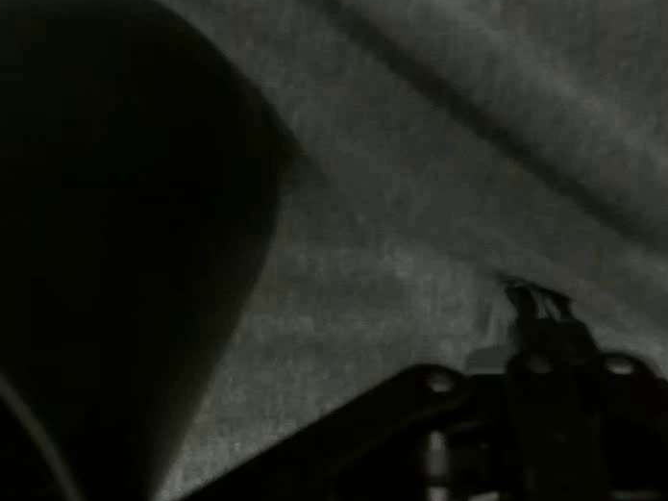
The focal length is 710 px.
Q: Need the farther of pixel <551, 53> and pixel <63, 459> from the camera. Answer in JSON.
A: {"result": "pixel <551, 53>"}
Q: From where the camera sits, does pixel <557, 69> lie nearer than pixel <61, 474>? Answer in JSON.
A: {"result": false}
Q: How much farther away does pixel <591, 146> sit than pixel <575, 382>? Use millimetres. Answer in JSON.
A: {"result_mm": 27}
Q: What depth does the camera see pixel <517, 180> at? Use millimetres. Answer in JSON.
A: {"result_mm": 159}
Q: Say how far pixel <557, 69> is from pixel <551, 53>. Use millimetres. Answer in JSON.
A: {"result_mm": 4}
